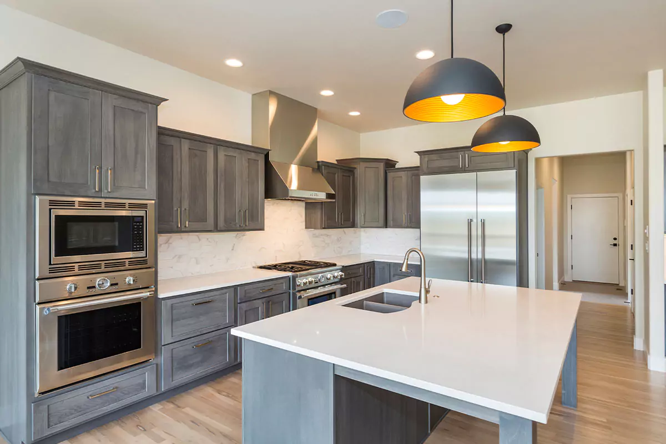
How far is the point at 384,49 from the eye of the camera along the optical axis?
3.23 m

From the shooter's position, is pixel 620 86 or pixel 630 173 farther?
pixel 630 173

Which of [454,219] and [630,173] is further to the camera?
[630,173]

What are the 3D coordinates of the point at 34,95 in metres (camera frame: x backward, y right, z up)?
(-2.31, -1.77, 0.75)

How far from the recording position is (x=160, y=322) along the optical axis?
2.99 meters

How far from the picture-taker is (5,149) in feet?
8.22

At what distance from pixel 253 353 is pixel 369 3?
224 centimetres

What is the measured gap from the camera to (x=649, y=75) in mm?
3750

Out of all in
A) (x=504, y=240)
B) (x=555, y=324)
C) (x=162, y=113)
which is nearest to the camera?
(x=555, y=324)

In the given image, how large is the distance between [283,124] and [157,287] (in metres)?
2.31

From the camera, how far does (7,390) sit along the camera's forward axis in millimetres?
2492

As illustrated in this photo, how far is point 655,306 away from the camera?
3.76 meters

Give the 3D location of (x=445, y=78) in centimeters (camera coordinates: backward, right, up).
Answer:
(-160, 46, 59)

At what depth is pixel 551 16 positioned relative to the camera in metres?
2.69

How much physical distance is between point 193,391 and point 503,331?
2559 mm

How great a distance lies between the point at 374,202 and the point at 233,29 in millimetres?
3301

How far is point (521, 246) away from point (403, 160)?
2.19 metres

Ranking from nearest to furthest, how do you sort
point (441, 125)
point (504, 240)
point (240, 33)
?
point (240, 33) < point (504, 240) < point (441, 125)

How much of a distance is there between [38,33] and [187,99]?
122 cm

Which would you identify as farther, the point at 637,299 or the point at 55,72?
the point at 637,299

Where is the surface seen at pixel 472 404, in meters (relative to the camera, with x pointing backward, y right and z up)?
(-1.32, 0.47, -0.62)

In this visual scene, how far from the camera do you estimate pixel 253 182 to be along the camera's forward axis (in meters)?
4.05

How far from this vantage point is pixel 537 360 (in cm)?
154
